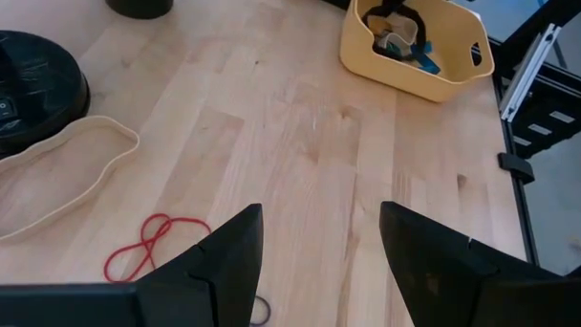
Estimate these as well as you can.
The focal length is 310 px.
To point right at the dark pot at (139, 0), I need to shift 0.188 m left and 0.106 m up.
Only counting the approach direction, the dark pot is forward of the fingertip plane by 0.300 m.
